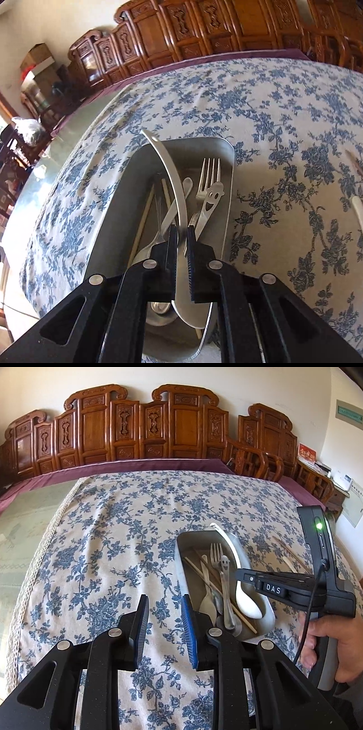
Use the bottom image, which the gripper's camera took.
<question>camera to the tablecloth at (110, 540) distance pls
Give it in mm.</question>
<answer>The depth is 360 millimeters.</answer>
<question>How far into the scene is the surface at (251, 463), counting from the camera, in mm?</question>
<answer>It's roughly 916 millimeters from the lens.</answer>
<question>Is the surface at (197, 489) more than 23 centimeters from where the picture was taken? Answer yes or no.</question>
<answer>Yes</answer>
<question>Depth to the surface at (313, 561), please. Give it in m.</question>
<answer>It's about 0.134 meters away.</answer>
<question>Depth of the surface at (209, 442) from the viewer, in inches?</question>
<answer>Approximately 46.6 inches.</answer>
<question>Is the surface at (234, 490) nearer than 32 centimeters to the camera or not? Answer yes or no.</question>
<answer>No</answer>
